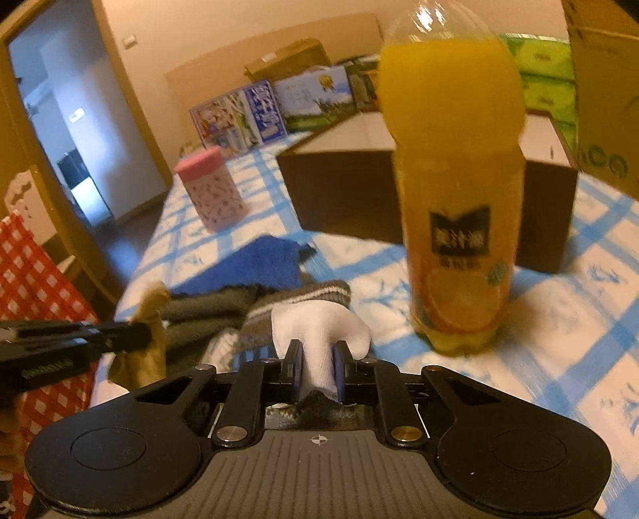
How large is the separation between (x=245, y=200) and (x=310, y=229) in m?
0.235

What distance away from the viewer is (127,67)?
45.19 inches

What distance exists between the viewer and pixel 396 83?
12.9 cm

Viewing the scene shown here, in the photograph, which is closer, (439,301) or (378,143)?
(439,301)

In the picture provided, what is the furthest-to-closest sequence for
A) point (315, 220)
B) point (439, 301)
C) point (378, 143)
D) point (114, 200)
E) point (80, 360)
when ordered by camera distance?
point (114, 200), point (378, 143), point (315, 220), point (439, 301), point (80, 360)

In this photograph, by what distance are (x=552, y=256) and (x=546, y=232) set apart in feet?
0.095

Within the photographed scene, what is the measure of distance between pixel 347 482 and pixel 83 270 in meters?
1.610

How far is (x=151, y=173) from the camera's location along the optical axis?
2.451 metres

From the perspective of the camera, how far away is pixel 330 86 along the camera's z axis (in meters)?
0.775

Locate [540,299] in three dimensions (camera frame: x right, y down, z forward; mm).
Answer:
(208, 23, 224)

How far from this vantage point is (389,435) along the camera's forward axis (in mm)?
60

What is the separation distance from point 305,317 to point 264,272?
0.408 ft

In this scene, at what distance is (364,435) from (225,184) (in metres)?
0.488

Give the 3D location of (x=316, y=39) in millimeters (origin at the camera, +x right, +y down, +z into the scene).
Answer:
(-15, -1254, 1225)

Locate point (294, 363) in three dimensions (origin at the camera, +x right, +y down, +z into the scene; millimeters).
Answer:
(-10, 34, 113)

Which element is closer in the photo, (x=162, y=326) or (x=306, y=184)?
(x=162, y=326)

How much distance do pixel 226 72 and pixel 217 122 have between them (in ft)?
2.701

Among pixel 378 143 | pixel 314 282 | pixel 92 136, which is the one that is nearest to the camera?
pixel 314 282

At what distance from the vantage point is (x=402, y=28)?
0.117 meters

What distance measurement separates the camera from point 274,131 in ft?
3.009

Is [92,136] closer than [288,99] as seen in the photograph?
No

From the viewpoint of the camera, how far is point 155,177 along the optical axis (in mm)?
2498

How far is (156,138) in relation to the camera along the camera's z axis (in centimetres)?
146.5
